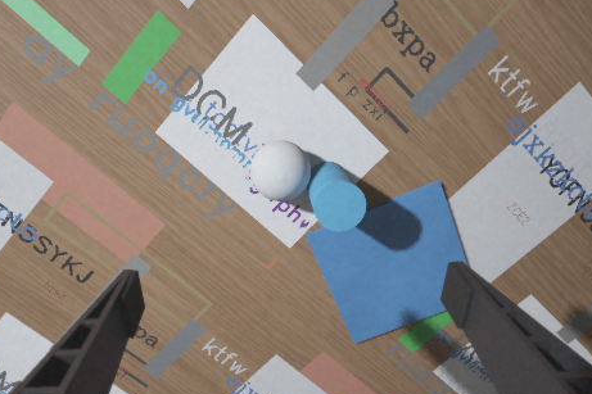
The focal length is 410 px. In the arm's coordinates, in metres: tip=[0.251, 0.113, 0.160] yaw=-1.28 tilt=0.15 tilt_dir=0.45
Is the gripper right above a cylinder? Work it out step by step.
Cylinder: pixel (335, 197)
Going straight down, the gripper lands at: (284, 195)
Gap right in the picture ≈ 0.029 m
Gap up in the picture ≈ 0.005 m
Picture right, in the arm's axes = (cos(yaw), sin(yaw)) = (cos(-1.28), sin(-1.28)) = (0.287, -0.958)
Picture up, in the arm's axes = (-sin(yaw), cos(yaw)) = (0.958, 0.287)
Move = gap right · picture right + gap up · picture up = 0.029 · (0.287, -0.958) + 0.005 · (0.958, 0.287) = (0.013, -0.026) m
New position = tip + move = (0.251, 0.113) + (0.013, -0.026) = (0.264, 0.087) m
Length of the move = √(0.013² + (-0.026)²) = 0.029 m
Lined up (within 0.02 m)? 0.029 ≥ 0.02, so no
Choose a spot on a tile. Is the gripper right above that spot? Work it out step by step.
Tile: pixel (389, 262)
Going straight down, the gripper lands at: (284, 195)
Gap right in the picture ≈ 0.079 m
Gap up in the picture ≈ -0.062 m
Picture right, in the arm's axes = (cos(yaw), sin(yaw)) = (cos(-1.28), sin(-1.28)) = (0.287, -0.958)
Picture up, in the arm's axes = (-sin(yaw), cos(yaw)) = (0.958, 0.287)
Move = gap right · picture right + gap up · picture up = 0.079 · (0.287, -0.958) + (-0.062) · (0.958, 0.287) = (-0.037, -0.093) m
New position = tip + move = (0.251, 0.113) + (-0.037, -0.093) = (0.214, 0.020) m
Length of the move = √((-0.037)² + (-0.093)²) = 0.100 m
Lined up (within 0.02 m)? 0.100 ≥ 0.02, so no
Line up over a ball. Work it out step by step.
Ball: pixel (280, 171)
Going straight down, the gripper lands at: (284, 195)
Gap right in the picture ≈ -0.002 m
Gap up in the picture ≈ 0.016 m
Picture right, in the arm's axes = (cos(yaw), sin(yaw)) = (cos(-1.28), sin(-1.28)) = (0.287, -0.958)
Picture up, in the arm's axes = (-sin(yaw), cos(yaw)) = (0.958, 0.287)
Move = gap right · picture right + gap up · picture up = -0.002 · (0.287, -0.958) + 0.016 · (0.958, 0.287) = (0.015, 0.007) m
New position = tip + move = (0.251, 0.113) + (0.015, 0.007) = (0.266, 0.120) m
Length of the move = √(0.015² + 0.007²) = 0.017 m
Lined up already (within 0.02 m)? 0.017 < 0.02, so yes
